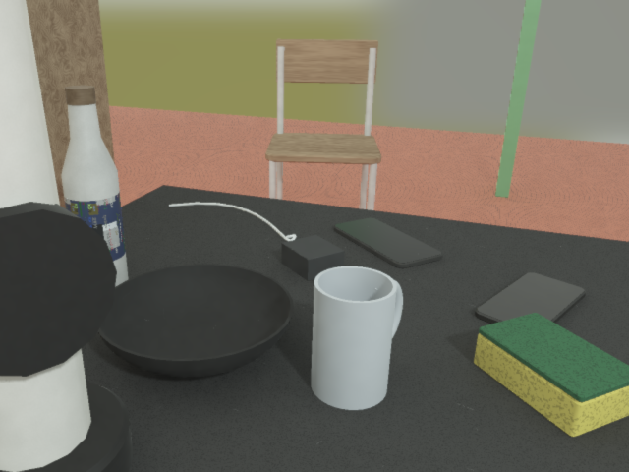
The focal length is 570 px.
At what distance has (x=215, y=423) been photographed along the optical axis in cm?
45.2

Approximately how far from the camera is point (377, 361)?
46.6 centimetres

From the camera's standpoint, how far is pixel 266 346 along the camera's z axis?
0.489 m

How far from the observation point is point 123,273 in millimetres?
655

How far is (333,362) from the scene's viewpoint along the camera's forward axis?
46.4cm

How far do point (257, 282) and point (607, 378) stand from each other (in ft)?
1.080

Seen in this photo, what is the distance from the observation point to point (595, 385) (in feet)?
1.501

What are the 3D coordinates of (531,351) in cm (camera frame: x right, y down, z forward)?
(18.4, 9.8, 49.9)

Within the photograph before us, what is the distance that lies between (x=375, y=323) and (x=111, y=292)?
0.680ft

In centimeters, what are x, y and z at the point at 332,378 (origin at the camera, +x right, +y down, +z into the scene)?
(1.5, 11.7, 47.0)

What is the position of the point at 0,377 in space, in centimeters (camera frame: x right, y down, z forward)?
(-18.5, 8.3, 32.4)

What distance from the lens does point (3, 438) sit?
33.9 cm

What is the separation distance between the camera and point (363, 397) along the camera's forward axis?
0.473m

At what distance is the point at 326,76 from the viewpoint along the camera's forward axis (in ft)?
7.897
